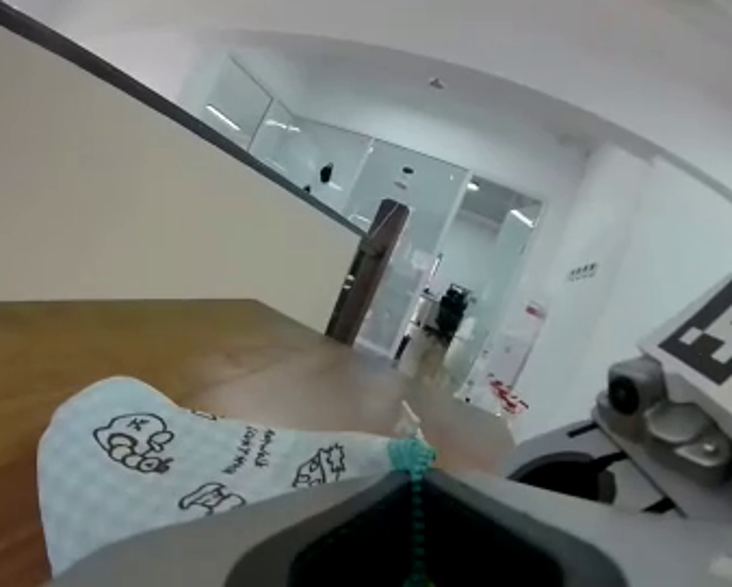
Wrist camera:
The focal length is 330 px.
### What's the as-the-crow-flies distance from the surface at (367, 215) to the surface at (338, 494)? No need to be exact.
Measured in 3D, the distance from the surface at (367, 215) to the surface at (338, 494) is 3.7 m.

### Which is farther from the spot the photo was taken from, the surface at (626, 230) or the surface at (516, 252)?
Depth comparison of the surface at (626, 230) and the surface at (516, 252): the farther is the surface at (516, 252).

### Give me the depth of the surface at (655, 267). No need to be exact.
The estimated depth of the surface at (655, 267) from the camera is 1.3 m.

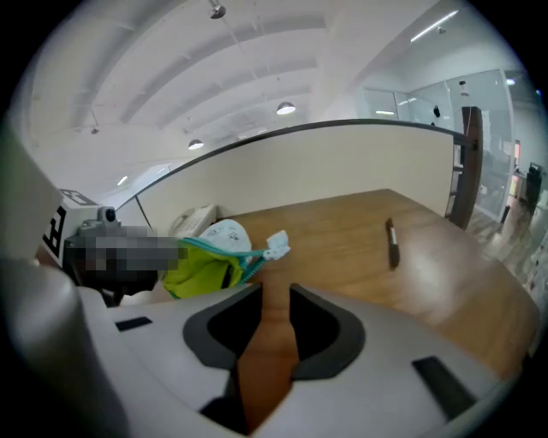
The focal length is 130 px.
### What's the as-the-crow-flies distance from the surface at (223, 139) to the surface at (196, 224)? No need to be exact.
Measured in 3D, the distance from the surface at (223, 139) to the surface at (196, 224) is 5.0 m.

### Which is farther from the spot the photo was taken from, the surface at (369, 267) or the surface at (223, 139)?
Depth comparison of the surface at (369, 267) and the surface at (223, 139): the farther is the surface at (223, 139).

### Give me the depth of the surface at (263, 130). No need to be exact.
The estimated depth of the surface at (263, 130) from the camera is 4.1 m.

